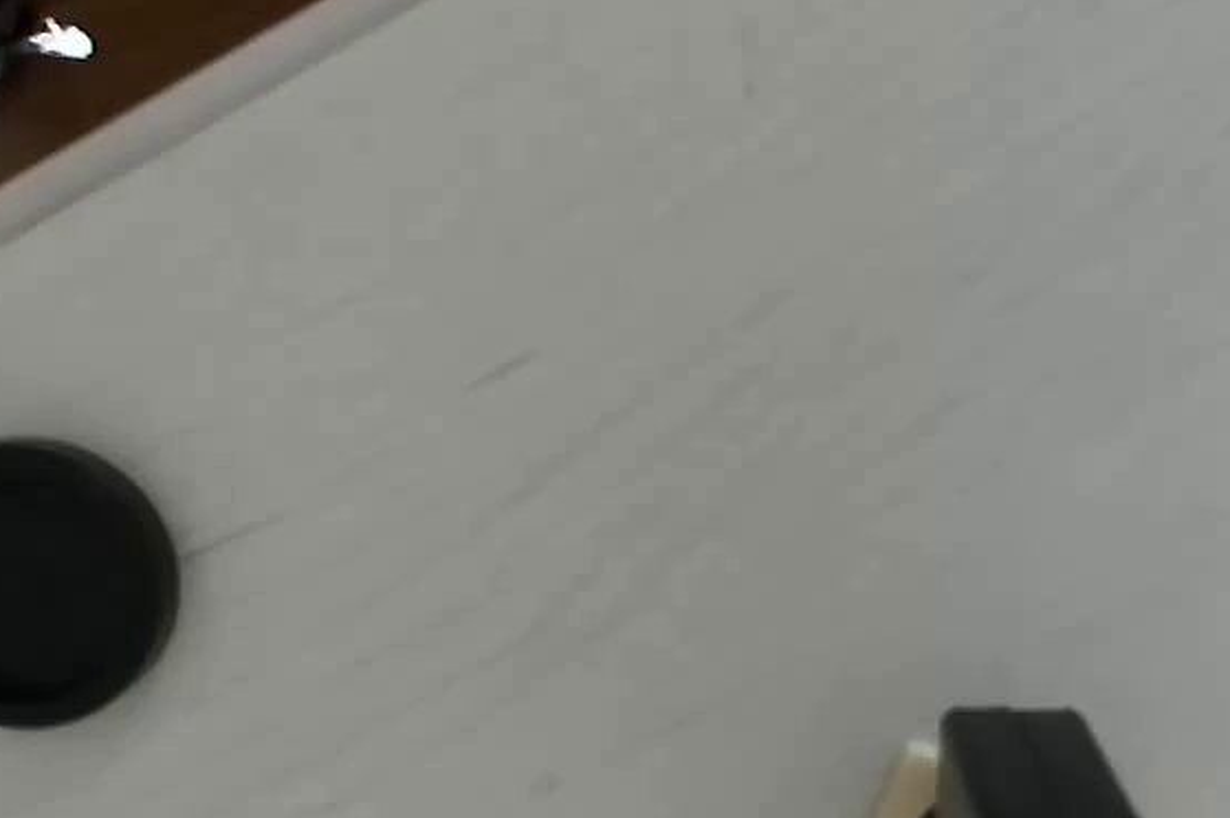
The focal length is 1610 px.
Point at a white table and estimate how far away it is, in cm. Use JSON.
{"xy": [548, 480], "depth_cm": 17.3}
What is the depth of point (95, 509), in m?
0.170
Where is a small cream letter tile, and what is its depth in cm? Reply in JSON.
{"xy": [898, 812], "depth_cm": 18.2}
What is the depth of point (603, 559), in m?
0.175
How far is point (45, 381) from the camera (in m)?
0.171
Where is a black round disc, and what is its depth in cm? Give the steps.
Position in the image: (20, 586)
Endpoints: (23, 438), (23, 728)
Span in pixels = 728 - 438 = 290 px
Actual span ≈ 3.1 cm
Depth = focal length * actual span / span in pixels = 1610 * 3.1 / 290 = 17.2 cm
